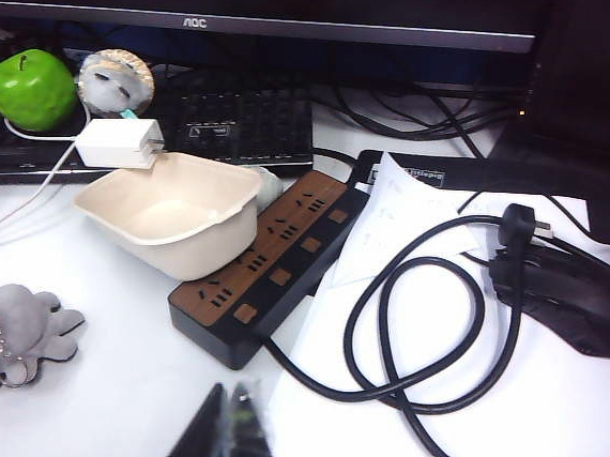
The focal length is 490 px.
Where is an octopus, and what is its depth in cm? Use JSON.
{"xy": [12, 334], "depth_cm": 34.7}
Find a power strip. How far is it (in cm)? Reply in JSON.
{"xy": [268, 265], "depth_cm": 38.9}
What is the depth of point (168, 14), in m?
0.49
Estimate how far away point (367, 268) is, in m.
0.42
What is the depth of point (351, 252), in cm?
43.2
